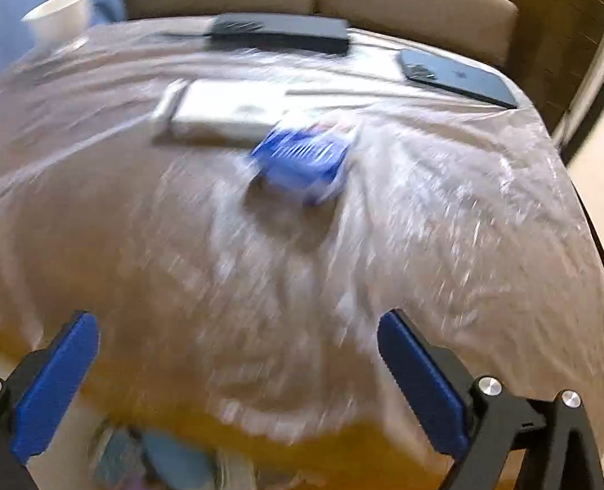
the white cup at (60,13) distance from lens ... 25 centimetres
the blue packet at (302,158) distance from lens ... 20 centimetres
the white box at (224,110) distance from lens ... 23 centimetres
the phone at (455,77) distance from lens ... 32 centimetres
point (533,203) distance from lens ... 24 centimetres
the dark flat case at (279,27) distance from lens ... 32 centimetres
